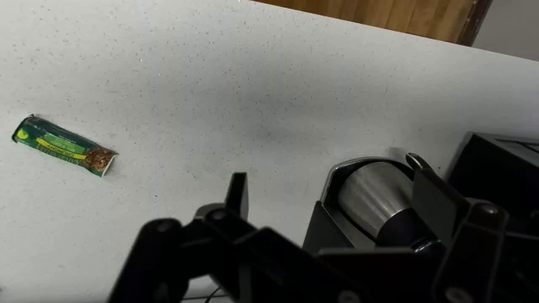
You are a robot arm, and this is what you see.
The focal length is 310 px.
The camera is 49 cm above the counter.
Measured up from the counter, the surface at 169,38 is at 0 cm.
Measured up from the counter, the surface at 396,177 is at 7 cm.
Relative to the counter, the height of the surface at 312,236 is 3 cm.
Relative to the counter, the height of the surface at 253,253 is 43 cm.
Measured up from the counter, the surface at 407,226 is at 17 cm.
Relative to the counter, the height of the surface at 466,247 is 44 cm.
